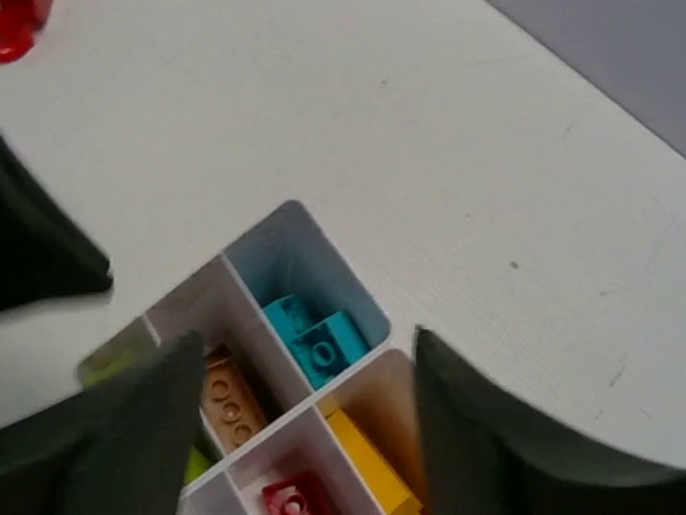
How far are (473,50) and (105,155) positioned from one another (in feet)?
1.175

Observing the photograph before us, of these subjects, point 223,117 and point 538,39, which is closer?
point 223,117

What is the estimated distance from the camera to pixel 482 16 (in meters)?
0.628

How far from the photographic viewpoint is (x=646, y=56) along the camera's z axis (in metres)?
0.546

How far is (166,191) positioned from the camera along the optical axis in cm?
47.9

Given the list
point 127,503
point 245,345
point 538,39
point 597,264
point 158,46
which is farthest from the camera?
point 538,39

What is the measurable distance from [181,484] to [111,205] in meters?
0.378

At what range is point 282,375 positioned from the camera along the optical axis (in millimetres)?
337

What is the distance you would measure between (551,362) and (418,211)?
156 millimetres

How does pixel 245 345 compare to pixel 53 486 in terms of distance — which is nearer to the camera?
pixel 53 486

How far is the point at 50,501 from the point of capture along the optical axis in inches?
2.68

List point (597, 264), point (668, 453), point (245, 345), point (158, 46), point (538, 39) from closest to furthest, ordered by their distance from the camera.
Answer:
point (245, 345) < point (668, 453) < point (597, 264) < point (158, 46) < point (538, 39)

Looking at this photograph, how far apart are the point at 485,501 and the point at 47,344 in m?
0.396

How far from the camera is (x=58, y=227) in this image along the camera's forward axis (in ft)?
0.774

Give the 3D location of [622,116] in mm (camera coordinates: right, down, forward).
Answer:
(266, -134, 585)

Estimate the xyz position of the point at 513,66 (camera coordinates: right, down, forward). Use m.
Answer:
(0.165, -0.185, 0.598)

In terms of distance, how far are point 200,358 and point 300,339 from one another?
196 mm

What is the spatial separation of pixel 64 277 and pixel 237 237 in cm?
10.8

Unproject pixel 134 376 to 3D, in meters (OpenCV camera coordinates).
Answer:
(-0.037, 0.021, 0.108)

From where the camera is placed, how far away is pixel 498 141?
54.9 centimetres

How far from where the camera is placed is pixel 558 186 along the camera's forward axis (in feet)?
1.749

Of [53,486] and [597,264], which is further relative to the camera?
[597,264]

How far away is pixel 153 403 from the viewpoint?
0.348ft
